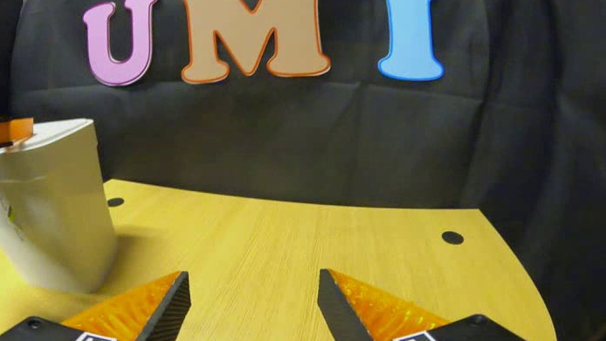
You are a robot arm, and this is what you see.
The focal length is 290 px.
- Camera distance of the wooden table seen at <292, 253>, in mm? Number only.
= 570
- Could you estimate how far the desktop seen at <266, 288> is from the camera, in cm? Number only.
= 46.2
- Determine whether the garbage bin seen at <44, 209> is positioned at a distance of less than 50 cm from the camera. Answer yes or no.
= yes
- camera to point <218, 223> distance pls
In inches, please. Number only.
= 25.9
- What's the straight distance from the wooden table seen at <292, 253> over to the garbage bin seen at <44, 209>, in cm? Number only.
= 46.6
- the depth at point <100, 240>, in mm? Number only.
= 410
